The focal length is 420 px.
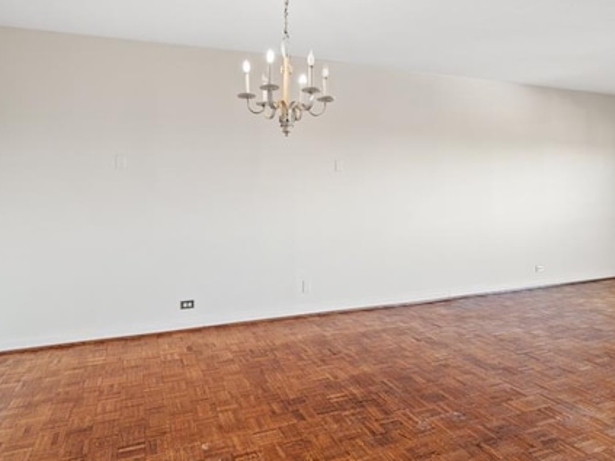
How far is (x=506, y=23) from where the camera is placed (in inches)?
131

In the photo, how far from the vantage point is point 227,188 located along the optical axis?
3.94 metres

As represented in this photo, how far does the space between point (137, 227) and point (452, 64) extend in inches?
143

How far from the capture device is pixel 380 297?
4.71 metres

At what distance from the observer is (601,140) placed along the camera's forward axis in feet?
19.5

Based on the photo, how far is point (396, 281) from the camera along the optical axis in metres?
4.78

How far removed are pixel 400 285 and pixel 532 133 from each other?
2.73 m

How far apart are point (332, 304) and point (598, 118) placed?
4718 mm

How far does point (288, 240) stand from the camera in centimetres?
423

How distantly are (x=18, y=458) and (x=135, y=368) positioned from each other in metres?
1.05

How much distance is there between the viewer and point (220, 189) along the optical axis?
12.9 ft

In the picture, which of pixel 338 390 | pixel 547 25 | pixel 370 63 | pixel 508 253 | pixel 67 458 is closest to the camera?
pixel 67 458

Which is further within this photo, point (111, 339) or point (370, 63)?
point (370, 63)

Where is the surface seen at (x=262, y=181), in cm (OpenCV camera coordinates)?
(-45, -50, 407)

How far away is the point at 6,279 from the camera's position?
3311 millimetres

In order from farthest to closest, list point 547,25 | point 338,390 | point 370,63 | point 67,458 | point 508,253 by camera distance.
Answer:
point 508,253 > point 370,63 > point 547,25 > point 338,390 > point 67,458

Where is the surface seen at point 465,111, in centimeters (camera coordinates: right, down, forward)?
(191, -145, 500)

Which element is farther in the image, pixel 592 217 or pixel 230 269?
pixel 592 217

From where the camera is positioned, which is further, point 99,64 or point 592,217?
point 592,217

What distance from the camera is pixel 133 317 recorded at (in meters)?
3.70

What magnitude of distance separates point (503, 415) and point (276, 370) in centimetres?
146

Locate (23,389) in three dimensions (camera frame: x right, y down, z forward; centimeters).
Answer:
(-187, 103, 275)

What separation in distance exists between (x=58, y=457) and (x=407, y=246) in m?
3.73
